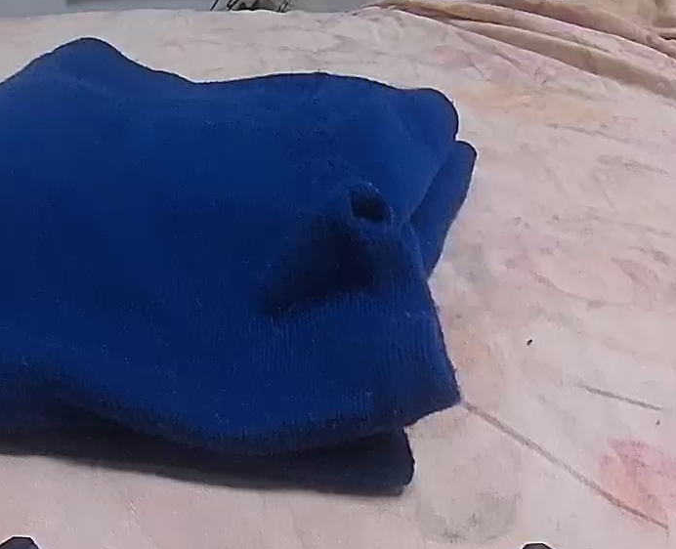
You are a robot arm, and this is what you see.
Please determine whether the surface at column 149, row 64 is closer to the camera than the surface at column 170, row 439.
No
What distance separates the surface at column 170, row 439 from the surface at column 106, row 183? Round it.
Straight line: 0.10 m.
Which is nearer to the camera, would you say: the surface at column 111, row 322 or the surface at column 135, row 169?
That's the surface at column 111, row 322.
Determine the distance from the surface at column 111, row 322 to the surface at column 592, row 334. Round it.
Around 0.15 m.
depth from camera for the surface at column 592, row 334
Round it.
I'd say 0.23 m.
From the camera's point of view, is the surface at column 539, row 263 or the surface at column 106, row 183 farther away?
The more distant is the surface at column 539, row 263.
